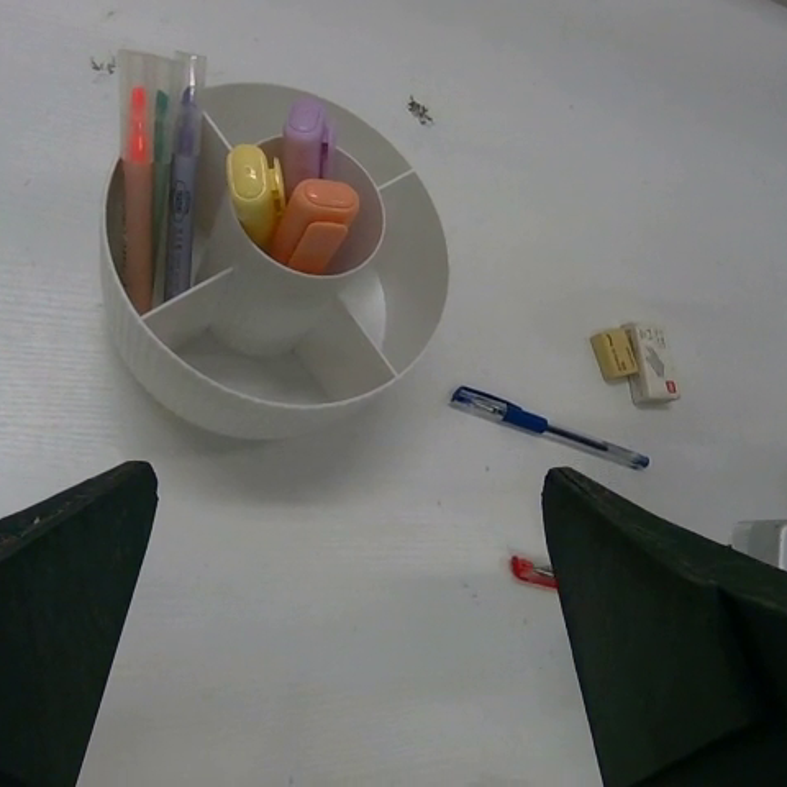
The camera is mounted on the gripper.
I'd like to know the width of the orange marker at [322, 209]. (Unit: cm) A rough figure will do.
2 centimetres
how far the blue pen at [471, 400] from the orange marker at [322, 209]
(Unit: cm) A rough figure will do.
19 centimetres
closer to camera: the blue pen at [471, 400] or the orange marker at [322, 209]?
The orange marker
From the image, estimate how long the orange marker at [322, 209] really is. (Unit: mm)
35 millimetres
